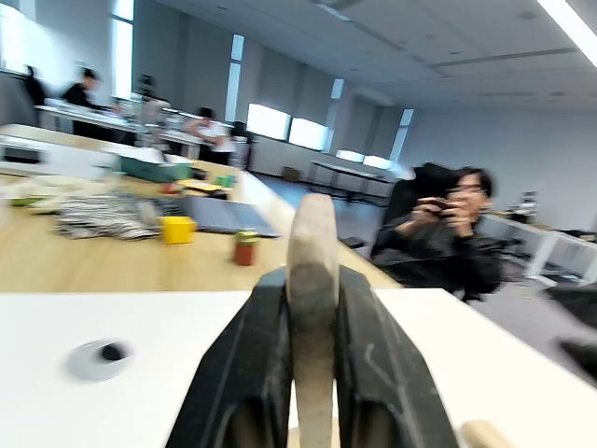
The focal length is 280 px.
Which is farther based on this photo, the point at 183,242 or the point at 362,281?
the point at 183,242

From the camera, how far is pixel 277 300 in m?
0.07

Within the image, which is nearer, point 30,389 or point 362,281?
point 362,281

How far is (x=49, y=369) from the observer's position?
0.883ft

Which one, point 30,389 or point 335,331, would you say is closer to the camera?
point 335,331

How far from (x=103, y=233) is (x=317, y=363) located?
636 mm

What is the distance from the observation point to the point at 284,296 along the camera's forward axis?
0.07 m

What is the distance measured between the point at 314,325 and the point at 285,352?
0.01 metres

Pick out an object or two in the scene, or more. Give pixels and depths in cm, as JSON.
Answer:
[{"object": "crossbar", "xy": [312, 281], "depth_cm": 6.9}]

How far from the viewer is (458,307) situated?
2.082 ft

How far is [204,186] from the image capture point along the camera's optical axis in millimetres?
1076

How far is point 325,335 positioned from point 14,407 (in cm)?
31.6

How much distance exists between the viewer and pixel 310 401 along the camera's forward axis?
86mm

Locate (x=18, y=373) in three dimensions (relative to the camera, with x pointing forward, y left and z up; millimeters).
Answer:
(256, 269, -118)

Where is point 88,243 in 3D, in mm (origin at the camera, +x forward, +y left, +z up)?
(516, 400, 6)

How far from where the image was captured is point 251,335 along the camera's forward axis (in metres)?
0.06

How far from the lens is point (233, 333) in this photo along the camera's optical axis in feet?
0.21
